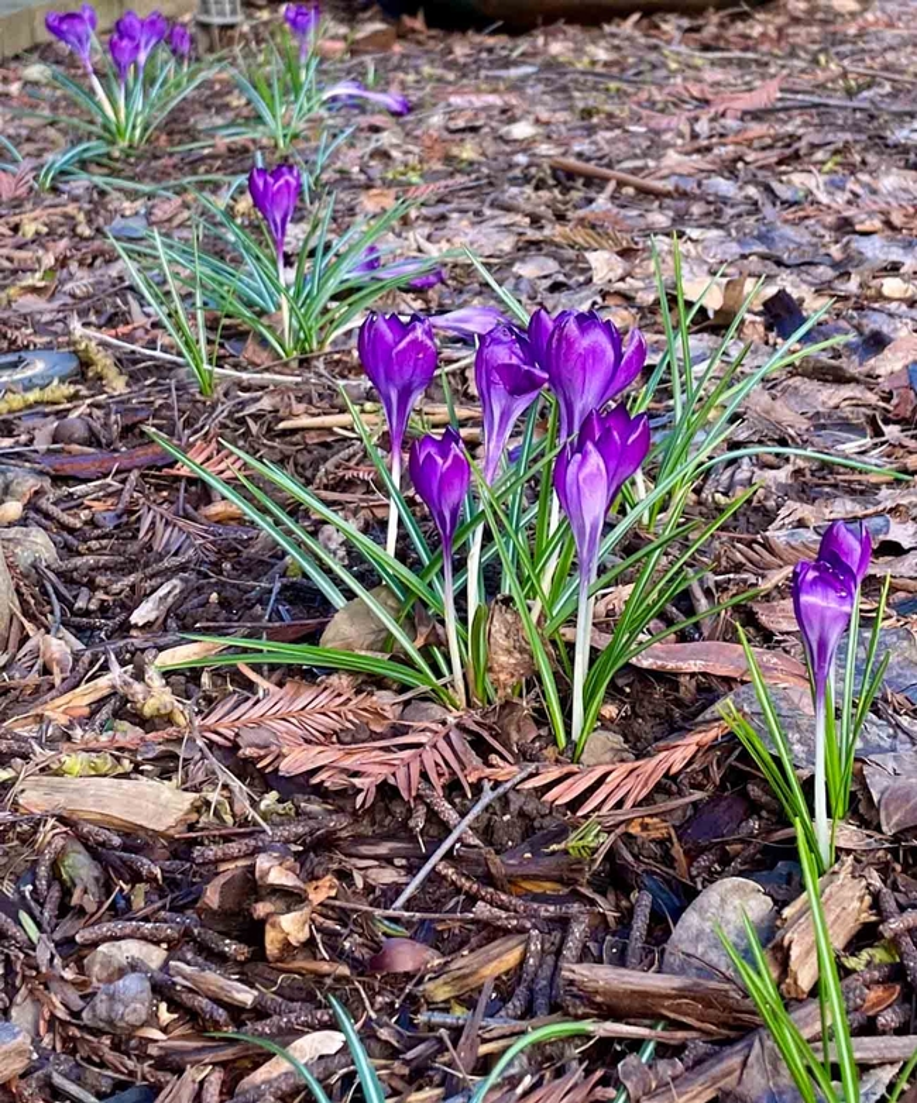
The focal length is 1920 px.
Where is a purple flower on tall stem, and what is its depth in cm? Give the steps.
Pixel: (588, 511)
Opposite edges: (577, 753), (608, 412)
Size in the image = √((608 - 577)² + (753 - 412)²) = 342 px
True size ≈ 11.2 cm
Distance = focal length · true size / size in the image = 1920 · 11.2 / 342 = 62.9 cm
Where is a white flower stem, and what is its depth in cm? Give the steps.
Pixel: (581, 655)
Opposite edges: (576, 756), (584, 564)
Size in the image = √((584 - 576)² + (756 - 564)²) = 192 px
True size ≈ 6.6 cm
Distance = focal length · true size / size in the image = 1920 · 6.6 / 192 = 66.0 cm
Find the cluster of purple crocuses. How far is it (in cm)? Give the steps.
Pixel: (507, 398)
Opposite edges: (486, 334), (579, 736)
Size in the image = √((579 - 486)² + (736 - 334)²) = 413 px
True size ≈ 14.1 cm
Distance = focal length · true size / size in the image = 1920 · 14.1 / 413 = 65.5 cm
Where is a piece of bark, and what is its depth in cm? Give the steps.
Pixel: (660, 997)
Opposite edges: (563, 979), (756, 1014)
Size in the image = √((756 - 563)² + (1014 - 979)²) = 196 px
True size ≈ 6.0 cm
Distance = focal length · true size / size in the image = 1920 · 6.0 / 196 = 58.8 cm
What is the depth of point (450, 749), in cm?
68.1
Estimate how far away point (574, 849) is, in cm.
65.1
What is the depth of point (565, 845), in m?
0.652
